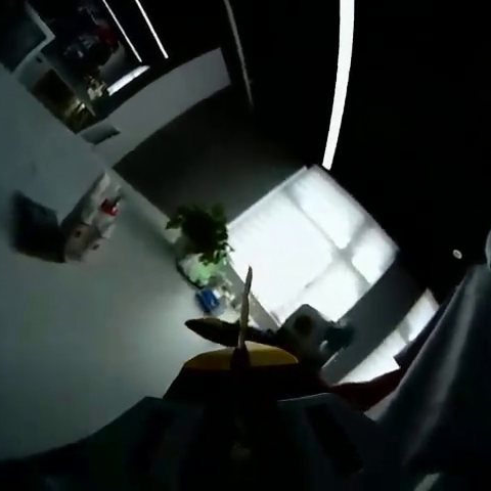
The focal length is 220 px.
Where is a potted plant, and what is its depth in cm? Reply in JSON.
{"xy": [203, 246], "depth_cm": 117.3}
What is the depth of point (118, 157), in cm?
254.0
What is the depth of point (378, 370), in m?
1.938
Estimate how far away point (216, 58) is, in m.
2.136
